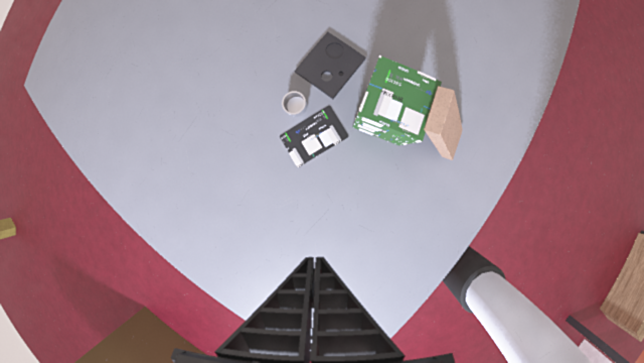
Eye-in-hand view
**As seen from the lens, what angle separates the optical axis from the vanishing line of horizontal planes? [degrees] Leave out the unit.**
83

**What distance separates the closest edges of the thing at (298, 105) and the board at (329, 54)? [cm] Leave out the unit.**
2.3

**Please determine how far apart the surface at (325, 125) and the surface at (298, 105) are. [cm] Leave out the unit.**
4.8

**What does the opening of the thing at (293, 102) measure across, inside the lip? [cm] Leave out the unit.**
2.8

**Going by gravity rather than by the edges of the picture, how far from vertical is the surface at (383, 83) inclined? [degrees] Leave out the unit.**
90

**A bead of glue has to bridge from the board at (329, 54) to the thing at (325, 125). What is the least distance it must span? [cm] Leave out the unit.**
0.9

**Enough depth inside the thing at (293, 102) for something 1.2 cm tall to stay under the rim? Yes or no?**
Yes

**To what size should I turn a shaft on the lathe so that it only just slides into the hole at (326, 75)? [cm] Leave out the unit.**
1.7

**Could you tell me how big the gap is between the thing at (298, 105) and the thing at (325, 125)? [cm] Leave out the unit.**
0.8

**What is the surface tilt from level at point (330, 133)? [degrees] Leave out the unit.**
0

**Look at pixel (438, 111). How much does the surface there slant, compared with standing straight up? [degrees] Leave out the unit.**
59

